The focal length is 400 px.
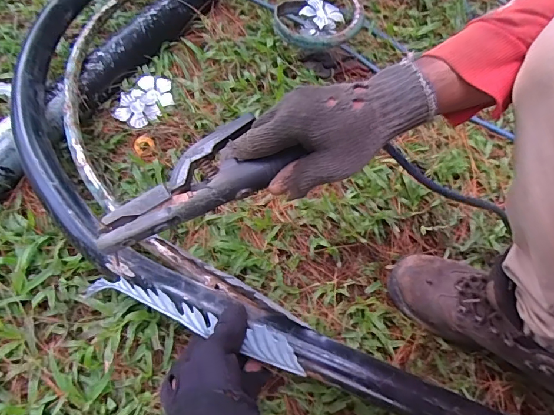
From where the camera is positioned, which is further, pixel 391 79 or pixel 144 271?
pixel 144 271

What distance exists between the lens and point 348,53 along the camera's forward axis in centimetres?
85.6

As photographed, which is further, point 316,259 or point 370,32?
point 370,32

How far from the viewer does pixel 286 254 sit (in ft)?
1.998

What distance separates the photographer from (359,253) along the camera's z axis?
2.025ft

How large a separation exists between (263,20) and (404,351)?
709mm

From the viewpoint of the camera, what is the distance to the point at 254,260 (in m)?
0.595

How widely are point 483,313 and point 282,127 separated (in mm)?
342

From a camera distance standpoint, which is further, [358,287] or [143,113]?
[143,113]

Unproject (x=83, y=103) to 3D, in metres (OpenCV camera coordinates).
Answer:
(-0.328, -0.176, 0.687)

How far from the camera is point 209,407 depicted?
1.070ft

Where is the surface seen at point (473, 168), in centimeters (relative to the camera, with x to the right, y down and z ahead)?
(35.0, -7.0, 72.0)

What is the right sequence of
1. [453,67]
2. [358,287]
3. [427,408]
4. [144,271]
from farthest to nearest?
[358,287]
[144,271]
[427,408]
[453,67]

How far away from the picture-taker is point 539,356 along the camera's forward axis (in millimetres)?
425

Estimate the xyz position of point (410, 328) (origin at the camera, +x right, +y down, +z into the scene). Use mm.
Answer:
(183, 167, 558)

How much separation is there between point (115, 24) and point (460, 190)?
0.761 metres

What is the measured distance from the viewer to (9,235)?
0.577 meters

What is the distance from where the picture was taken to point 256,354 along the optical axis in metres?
0.430

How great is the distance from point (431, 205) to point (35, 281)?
60.1cm

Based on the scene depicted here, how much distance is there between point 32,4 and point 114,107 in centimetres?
38.0

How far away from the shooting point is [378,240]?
2.095 feet

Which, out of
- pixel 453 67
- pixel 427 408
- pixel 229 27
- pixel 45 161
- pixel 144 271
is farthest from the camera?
pixel 229 27

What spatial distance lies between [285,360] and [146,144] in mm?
431
